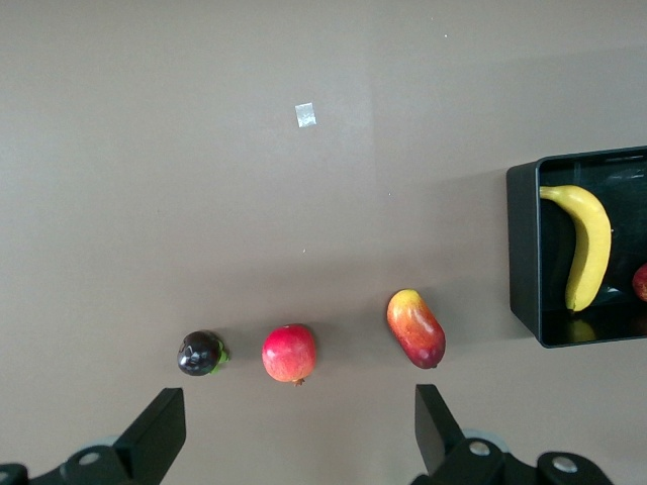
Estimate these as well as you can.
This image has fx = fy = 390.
From where the picture was taken, the box located at (x=523, y=254) is about 20.7 inches away.
From where the picture was taken, the round red crowned fruit located at (x=290, y=354) is about 21.0 inches away.
As the crow flies, the banana located at (x=586, y=244) to the round red crowned fruit located at (x=290, y=354) is 17.3 inches.
From the oblong red-yellow fruit located at (x=414, y=327) to the box located at (x=523, y=254) it is 6.9 inches.
Taking depth into account, the spot at pixel (x=93, y=271) and the small dark fruit located at (x=200, y=354) are 8.2 inches apart.
The spot at pixel (x=236, y=306) and the spot at pixel (x=419, y=52) are 17.5 inches apart.
Between the spot at pixel (x=220, y=275) and the spot at pixel (x=291, y=381), the distance is 7.3 inches.
